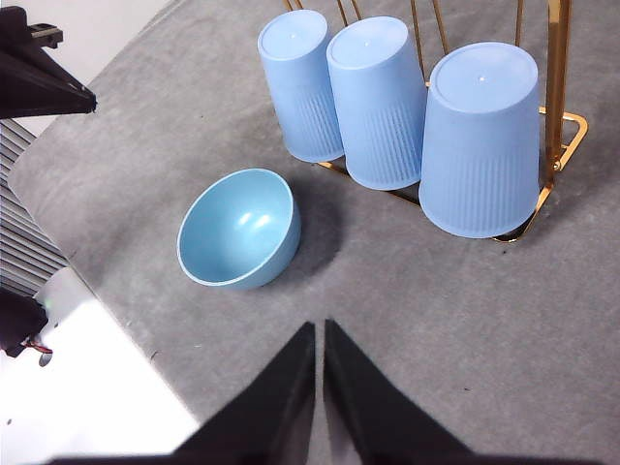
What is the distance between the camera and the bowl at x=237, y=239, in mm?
It's roughly 439 mm from the lens.
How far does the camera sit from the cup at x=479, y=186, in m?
Roughly 0.269 m.
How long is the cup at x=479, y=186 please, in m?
It's 0.124 m long.
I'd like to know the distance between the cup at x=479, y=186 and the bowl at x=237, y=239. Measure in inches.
Best guess: 9.8 in.
